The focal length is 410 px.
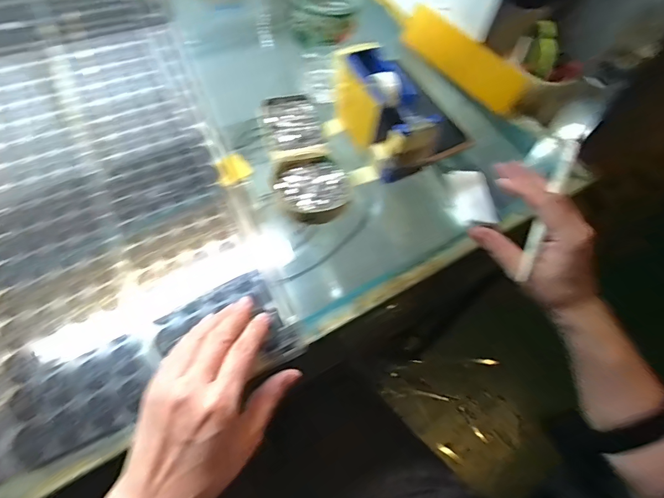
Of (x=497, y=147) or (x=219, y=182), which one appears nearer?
(x=219, y=182)

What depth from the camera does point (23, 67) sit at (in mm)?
489

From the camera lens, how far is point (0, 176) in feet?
1.343

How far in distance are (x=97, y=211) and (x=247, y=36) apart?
23.13 inches

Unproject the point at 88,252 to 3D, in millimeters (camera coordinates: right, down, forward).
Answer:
(-222, 3, 371)

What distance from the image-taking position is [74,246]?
0.374 meters

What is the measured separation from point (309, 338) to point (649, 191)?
1.009 metres

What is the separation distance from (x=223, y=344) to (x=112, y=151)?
0.282 meters

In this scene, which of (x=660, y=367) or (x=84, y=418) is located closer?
(x=84, y=418)

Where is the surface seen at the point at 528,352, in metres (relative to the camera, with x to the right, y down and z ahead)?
(0.516, 0.273, 1.069)

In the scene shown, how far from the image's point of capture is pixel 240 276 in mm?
372

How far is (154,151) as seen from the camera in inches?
17.43

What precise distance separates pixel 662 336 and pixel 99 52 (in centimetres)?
91.6

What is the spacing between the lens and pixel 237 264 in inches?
14.93

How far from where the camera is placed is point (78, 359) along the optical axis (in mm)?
327

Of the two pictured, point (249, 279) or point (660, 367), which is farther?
point (660, 367)

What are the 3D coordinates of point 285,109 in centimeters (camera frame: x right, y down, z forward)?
(-5.4, -16.4, 47.7)

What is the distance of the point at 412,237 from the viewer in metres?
0.804

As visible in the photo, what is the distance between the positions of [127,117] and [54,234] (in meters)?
0.165

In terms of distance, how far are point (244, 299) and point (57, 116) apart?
330 millimetres

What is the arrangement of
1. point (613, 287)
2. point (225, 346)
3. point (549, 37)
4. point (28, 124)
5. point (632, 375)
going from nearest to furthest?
1. point (225, 346)
2. point (632, 375)
3. point (28, 124)
4. point (549, 37)
5. point (613, 287)

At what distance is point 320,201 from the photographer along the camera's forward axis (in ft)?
1.347

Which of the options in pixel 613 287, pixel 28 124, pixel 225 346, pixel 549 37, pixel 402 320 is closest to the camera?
pixel 225 346
